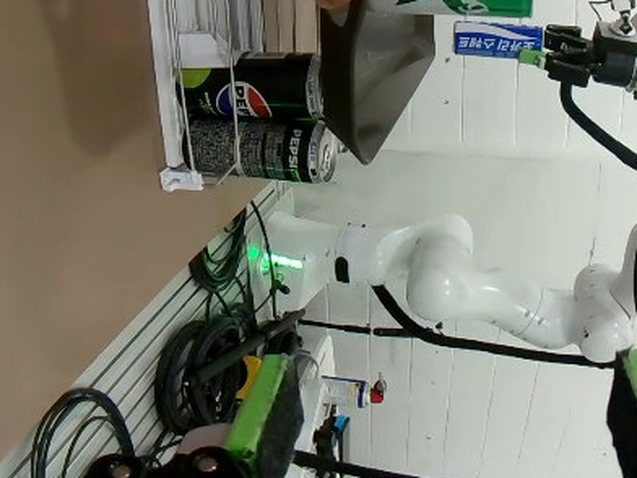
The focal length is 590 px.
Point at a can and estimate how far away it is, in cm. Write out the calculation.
Pixel: (275, 83)
Endpoints: (252, 54), (252, 117)
Apparent size = 117 - 54 = 63 px
True size ~ 5.4 cm
Distance from the camera = focal length * true size / apparent size = 590 * 5.4 / 63 = 50.6 cm
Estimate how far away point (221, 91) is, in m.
0.481
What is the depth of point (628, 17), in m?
0.766
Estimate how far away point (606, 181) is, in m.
1.887
